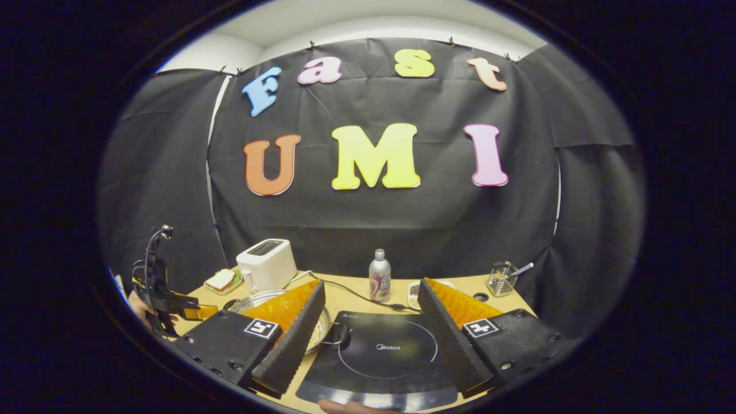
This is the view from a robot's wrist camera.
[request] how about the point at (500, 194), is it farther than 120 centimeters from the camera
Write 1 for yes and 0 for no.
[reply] 0
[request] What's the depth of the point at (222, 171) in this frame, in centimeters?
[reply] About 83.1 centimeters
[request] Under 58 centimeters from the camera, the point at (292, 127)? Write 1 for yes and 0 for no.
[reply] 0
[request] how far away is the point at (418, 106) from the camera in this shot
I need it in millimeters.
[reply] About 679 millimeters
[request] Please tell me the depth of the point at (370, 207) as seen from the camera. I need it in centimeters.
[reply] About 77.8 centimeters
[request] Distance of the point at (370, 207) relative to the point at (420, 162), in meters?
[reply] About 0.301 meters
